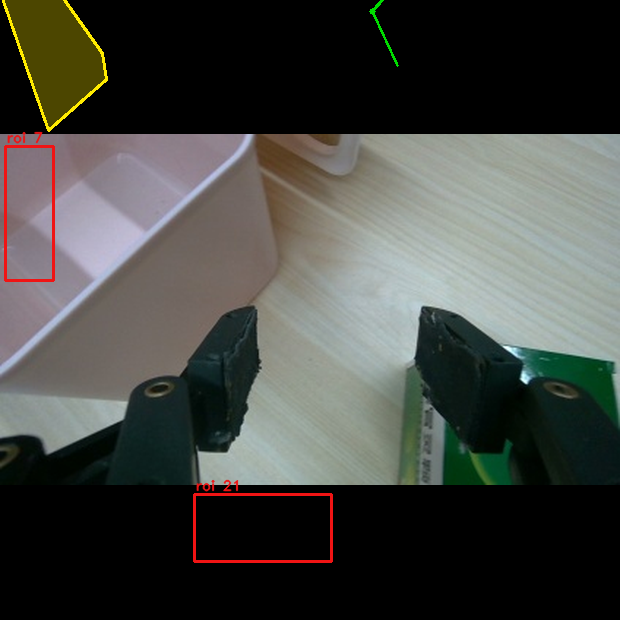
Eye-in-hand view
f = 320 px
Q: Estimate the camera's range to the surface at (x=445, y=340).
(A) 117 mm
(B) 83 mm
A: B
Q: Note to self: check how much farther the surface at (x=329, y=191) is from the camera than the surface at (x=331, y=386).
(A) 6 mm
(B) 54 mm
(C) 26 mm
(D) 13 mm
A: B
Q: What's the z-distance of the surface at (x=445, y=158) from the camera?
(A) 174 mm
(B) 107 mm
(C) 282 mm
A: C
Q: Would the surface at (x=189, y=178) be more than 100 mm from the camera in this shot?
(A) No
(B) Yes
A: B
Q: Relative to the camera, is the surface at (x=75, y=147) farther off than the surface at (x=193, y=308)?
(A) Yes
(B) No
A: A
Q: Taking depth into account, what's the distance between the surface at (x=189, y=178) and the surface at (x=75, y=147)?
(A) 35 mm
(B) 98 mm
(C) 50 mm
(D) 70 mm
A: B
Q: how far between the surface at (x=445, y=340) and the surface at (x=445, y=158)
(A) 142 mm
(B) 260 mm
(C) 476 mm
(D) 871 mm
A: B
